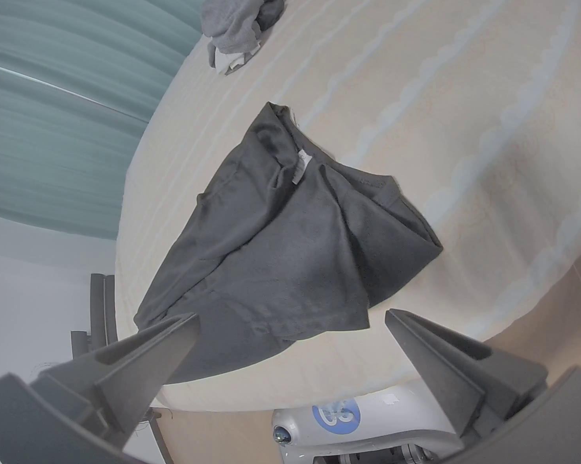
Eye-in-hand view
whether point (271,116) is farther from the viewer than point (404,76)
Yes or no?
Yes
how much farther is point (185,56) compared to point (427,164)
34.6 inches behind.
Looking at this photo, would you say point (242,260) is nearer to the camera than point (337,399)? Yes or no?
No
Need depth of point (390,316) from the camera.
Roughly 3.5 inches.
